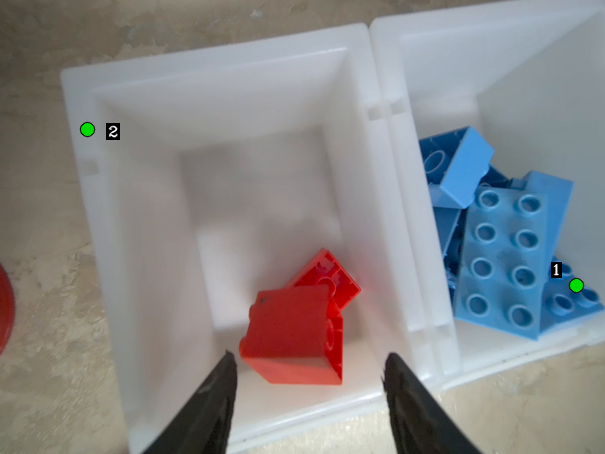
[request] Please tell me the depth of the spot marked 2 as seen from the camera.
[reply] 9.6 cm.
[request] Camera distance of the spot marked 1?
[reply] 13.9 cm.
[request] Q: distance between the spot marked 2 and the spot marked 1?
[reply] 24.7 cm.
